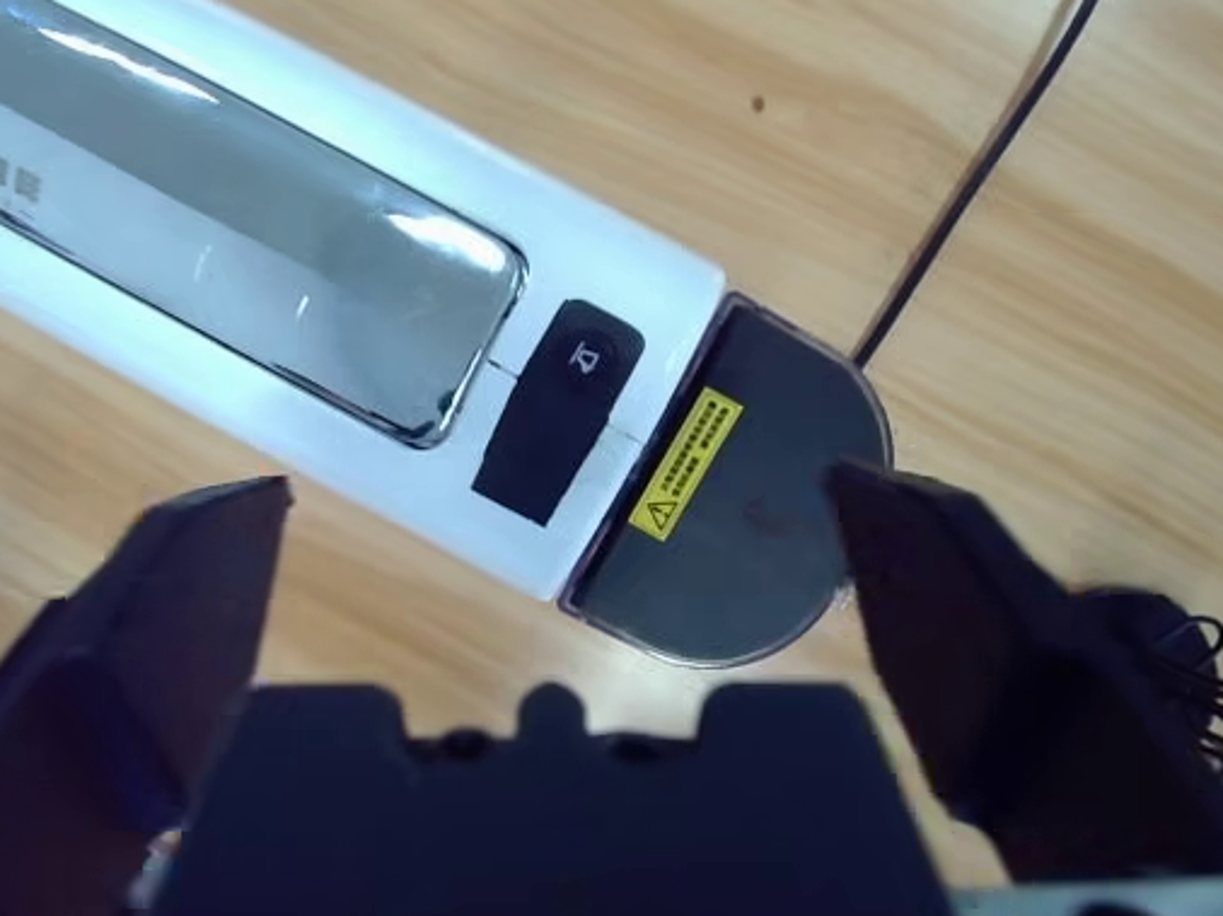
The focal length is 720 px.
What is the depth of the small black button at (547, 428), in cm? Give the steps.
True size: about 4.7 cm
Opposite edges: (509, 506), (606, 314)
Size in pixels = sqrt((606 - 509)^2 + (506 - 314)^2) = 215 px
Depth = focal length * true size / size in pixels = 720 * 4.7 / 215 = 15.7 cm
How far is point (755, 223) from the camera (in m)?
0.36
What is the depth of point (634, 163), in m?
0.36
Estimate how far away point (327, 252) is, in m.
0.15
